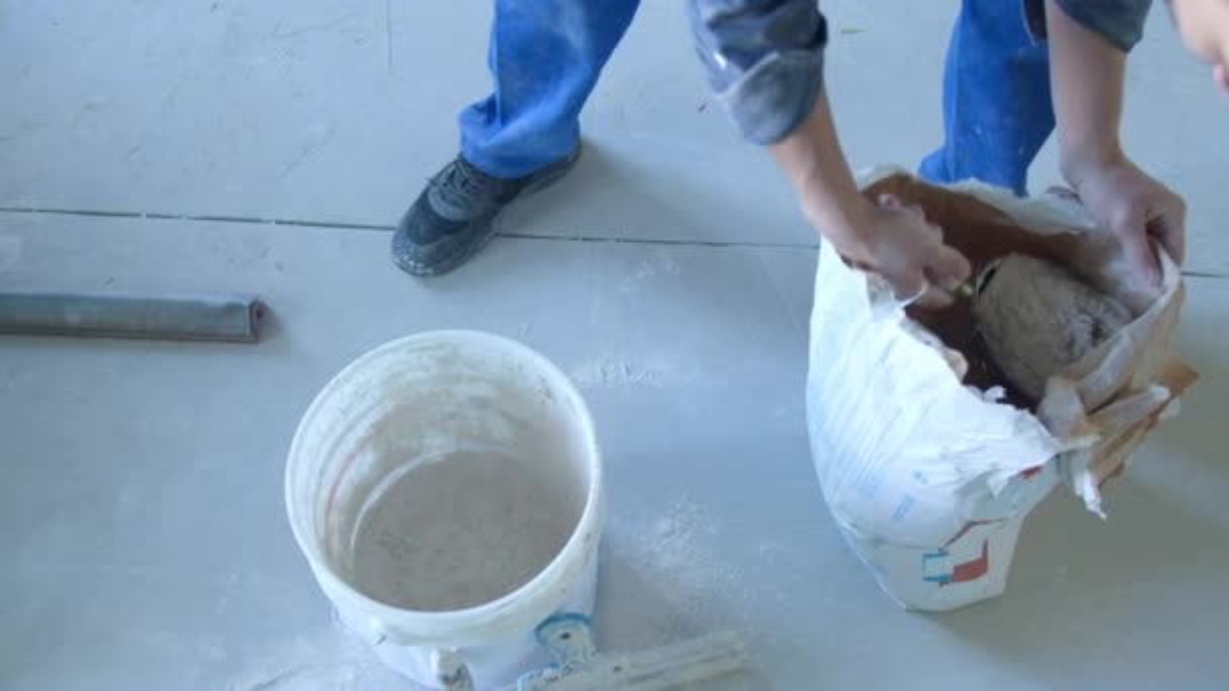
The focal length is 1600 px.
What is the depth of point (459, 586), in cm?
178.3
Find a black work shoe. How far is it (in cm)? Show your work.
Location: (461, 215)
Opposite edges: (393, 259), (579, 146)
Apparent size = sqrt((579 - 393)^2 + (259 - 146)^2) = 218 px
Physical size: about 28.2 cm
Distance = focal length * physical size / apparent size = 1600 * 28.2 / 218 = 207.0 cm
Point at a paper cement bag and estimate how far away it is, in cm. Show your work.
Location: (957, 417)
Opposite edges: (864, 558), (1090, 223)
Apparent size = sqrt((1090 - 864)^2 + (558 - 223)^2) = 404 px
Physical size: about 39.9 cm
Distance = focal length * physical size / apparent size = 1600 * 39.9 / 404 = 158.0 cm
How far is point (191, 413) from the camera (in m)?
1.955
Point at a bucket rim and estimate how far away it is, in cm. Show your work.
Location: (506, 605)
Opposite edges: (445, 330), (478, 641)
Apparent size = sqrt((478 - 445)^2 + (641 - 330)^2) = 313 px
Physical size: about 30.0 cm
Distance = focal length * physical size / apparent size = 1600 * 30.0 / 313 = 153.4 cm
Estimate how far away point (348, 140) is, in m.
2.222
